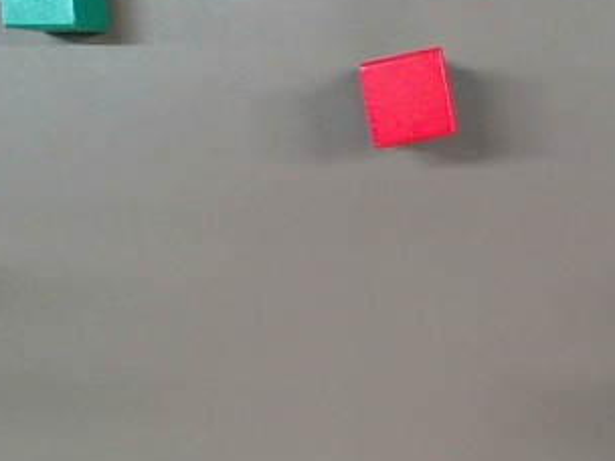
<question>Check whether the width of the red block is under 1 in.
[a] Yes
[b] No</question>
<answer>[b]</answer>
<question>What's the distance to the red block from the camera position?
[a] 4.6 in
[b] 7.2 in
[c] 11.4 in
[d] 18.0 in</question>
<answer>[d]</answer>
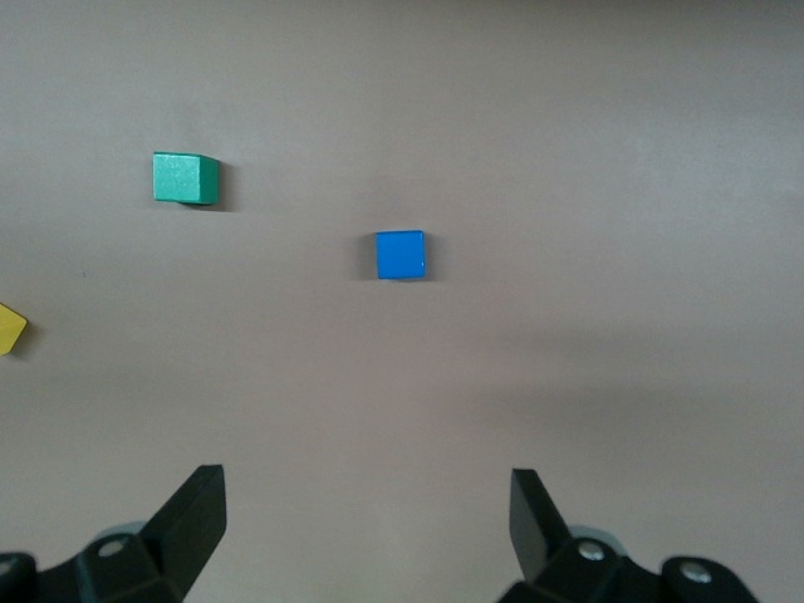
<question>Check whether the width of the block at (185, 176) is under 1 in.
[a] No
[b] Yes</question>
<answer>[a]</answer>
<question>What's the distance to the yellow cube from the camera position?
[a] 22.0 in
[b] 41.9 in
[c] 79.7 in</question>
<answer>[a]</answer>
